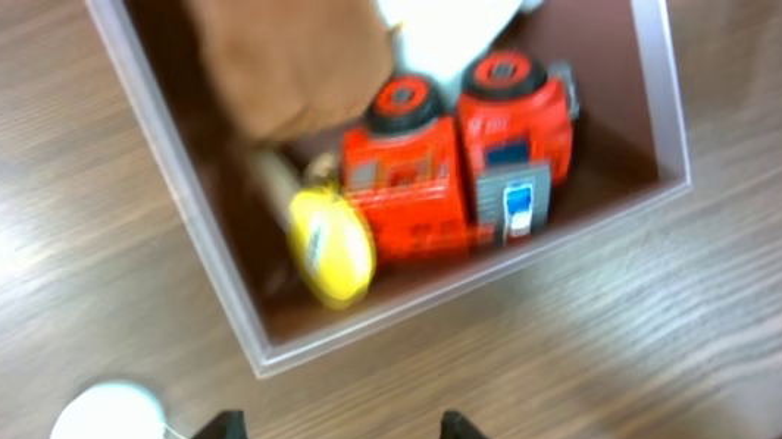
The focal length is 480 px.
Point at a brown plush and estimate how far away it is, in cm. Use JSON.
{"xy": [296, 52], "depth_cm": 17.0}
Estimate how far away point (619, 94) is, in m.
0.211
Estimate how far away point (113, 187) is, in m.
0.238
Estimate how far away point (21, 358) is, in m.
0.244
